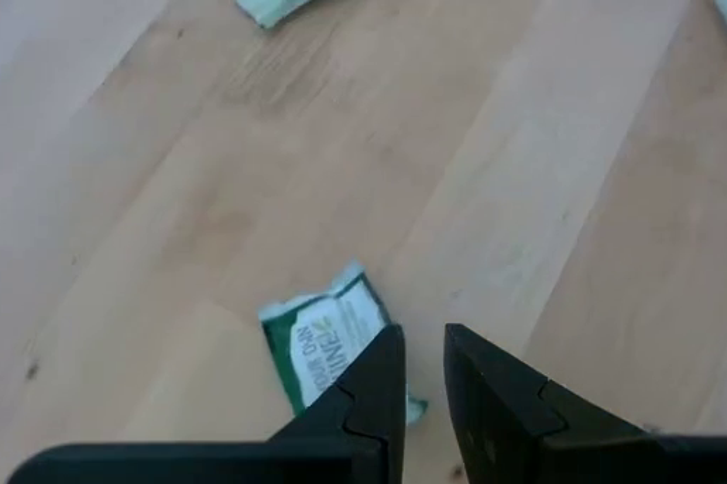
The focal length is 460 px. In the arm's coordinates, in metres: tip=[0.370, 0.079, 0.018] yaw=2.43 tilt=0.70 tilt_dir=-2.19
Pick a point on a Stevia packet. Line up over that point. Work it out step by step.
Stevia packet: at (322, 339)
Where the gripper would land: (419, 353)
Error right in the picture ~ -0.028 m
Error up in the picture ~ 0.003 m
Picture right, in the arm's axes = (cos(yaw), sin(yaw)) = (cos(2.43), sin(2.43)) = (-0.757, 0.653)
Picture up, in the arm's axes = (-sin(yaw), cos(yaw)) = (-0.653, -0.757)
Move = error right * picture right + error up * picture up = -0.028 * (-0.757, 0.653) + 0.003 * (-0.653, -0.757) = (0.019, -0.021) m
Target = tip + move = (0.370, 0.079) + (0.019, -0.021) = (0.389, 0.058) m
Distance to move = sqrt(0.019**2 + (-0.021)**2) = 0.028 m
Lined up to begin with (within 0.02 m)? 0.028 >= 0.02, so no
